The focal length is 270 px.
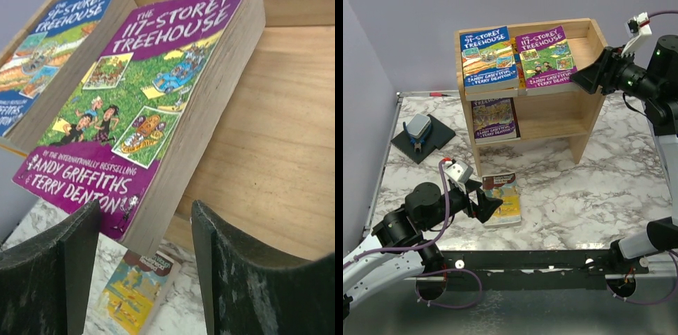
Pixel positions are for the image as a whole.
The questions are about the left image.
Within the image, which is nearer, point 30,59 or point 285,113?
point 285,113

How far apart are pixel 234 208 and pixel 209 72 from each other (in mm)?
89

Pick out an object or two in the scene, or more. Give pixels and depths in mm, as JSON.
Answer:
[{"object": "purple Treehouse book", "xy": [119, 119], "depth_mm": 187}]

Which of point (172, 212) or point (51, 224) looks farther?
point (51, 224)

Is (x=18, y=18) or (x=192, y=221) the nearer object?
(x=192, y=221)

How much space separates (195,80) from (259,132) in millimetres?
65

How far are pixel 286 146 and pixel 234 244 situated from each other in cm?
12.6

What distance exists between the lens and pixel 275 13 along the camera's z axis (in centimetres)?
23.5

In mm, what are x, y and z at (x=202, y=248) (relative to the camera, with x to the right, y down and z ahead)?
(14, 32, 109)

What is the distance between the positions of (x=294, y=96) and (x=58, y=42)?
23.4 centimetres

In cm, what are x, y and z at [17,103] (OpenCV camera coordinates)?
(-13.9, -5.9, 24.6)

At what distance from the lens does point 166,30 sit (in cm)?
21.4

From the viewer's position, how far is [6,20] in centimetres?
64.2

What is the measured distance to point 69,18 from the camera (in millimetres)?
299

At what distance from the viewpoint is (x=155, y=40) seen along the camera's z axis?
21.6 cm

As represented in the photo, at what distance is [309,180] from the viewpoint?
0.566 feet

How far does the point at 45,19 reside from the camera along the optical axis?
0.329m

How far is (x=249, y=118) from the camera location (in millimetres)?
210
